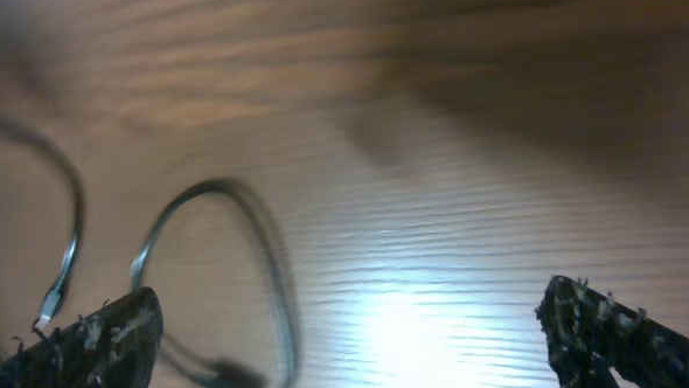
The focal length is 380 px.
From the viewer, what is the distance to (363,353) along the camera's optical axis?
18.5 cm

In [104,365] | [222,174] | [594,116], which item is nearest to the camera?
[104,365]

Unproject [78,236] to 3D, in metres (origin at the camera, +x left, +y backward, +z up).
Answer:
(0.170, -0.239, -0.027)

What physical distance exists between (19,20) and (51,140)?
80 mm

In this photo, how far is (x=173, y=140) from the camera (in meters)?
0.208

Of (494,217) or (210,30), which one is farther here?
(210,30)

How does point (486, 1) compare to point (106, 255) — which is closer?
point (486, 1)

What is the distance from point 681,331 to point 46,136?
344mm

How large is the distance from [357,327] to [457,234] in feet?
0.217

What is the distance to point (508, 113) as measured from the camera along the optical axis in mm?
153

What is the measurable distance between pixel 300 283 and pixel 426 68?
11.8 cm

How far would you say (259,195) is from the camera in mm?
193

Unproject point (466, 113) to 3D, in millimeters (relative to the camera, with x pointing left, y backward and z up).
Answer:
(-51, -158, 34)

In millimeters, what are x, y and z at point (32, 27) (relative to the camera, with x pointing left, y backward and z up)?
(198, -234, 105)

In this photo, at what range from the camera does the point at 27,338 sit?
0.875ft

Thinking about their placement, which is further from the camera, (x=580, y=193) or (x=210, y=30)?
(x=210, y=30)

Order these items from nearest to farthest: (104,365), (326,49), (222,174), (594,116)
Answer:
(104,365)
(594,116)
(326,49)
(222,174)

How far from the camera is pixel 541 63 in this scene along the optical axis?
147mm

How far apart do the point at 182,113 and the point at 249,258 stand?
0.086m

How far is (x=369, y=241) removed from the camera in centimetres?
17.8

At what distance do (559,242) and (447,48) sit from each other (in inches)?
3.59

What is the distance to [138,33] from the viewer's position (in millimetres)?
207

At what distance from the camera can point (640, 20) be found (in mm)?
136
